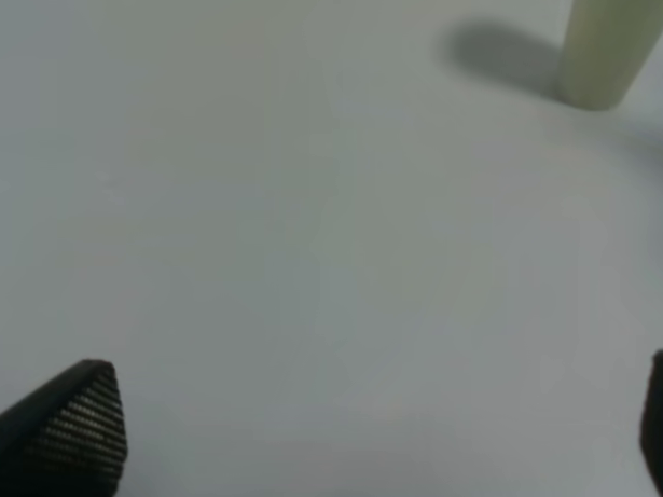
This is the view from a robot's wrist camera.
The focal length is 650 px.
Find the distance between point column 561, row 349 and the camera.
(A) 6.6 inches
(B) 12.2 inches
B
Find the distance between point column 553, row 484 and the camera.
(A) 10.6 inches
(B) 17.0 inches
A
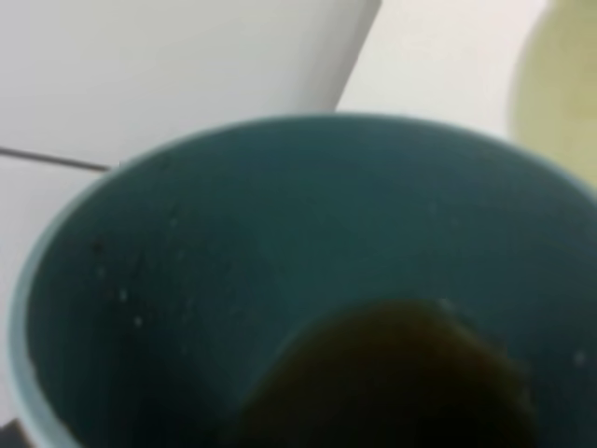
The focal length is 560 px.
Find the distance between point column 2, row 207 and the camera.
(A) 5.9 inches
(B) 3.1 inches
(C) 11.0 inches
C
